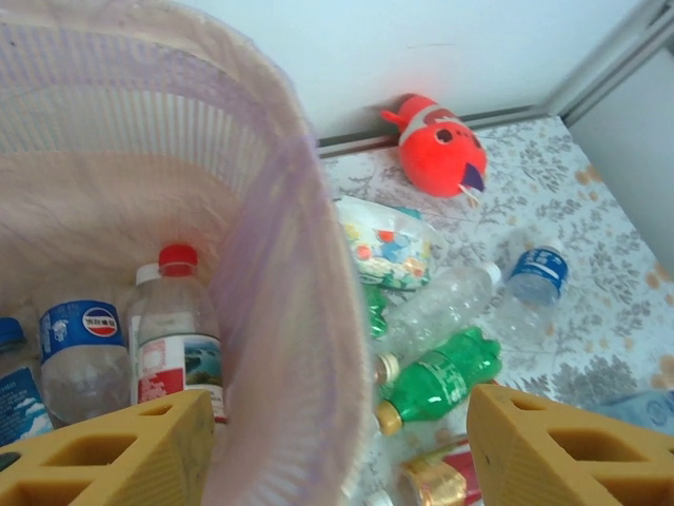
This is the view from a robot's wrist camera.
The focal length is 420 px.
Distance, the patterned packet at (387, 244) to the green bottle at (441, 380)?
(A) 720 mm
(B) 152 mm
(C) 70 mm
(D) 331 mm
B
If you measured from the camera, would the red toy at (441, 149) or the blue-labelled bottle at (82, 353) be closer?
(A) the red toy
(B) the blue-labelled bottle
B
what is distance of the patterned packet at (387, 244) to the camera
(A) 269 mm
(B) 783 mm
(C) 1336 mm
(D) 459 mm
D
Is it the red-capped bottle at (175, 327) or the bin at (290, 264) that's farther from the camera?
(A) the red-capped bottle
(B) the bin
A
Tell me the distance from the viewpoint to the green bottle at (441, 380).
(A) 413 mm
(B) 976 mm
(C) 635 mm
(D) 268 mm
A
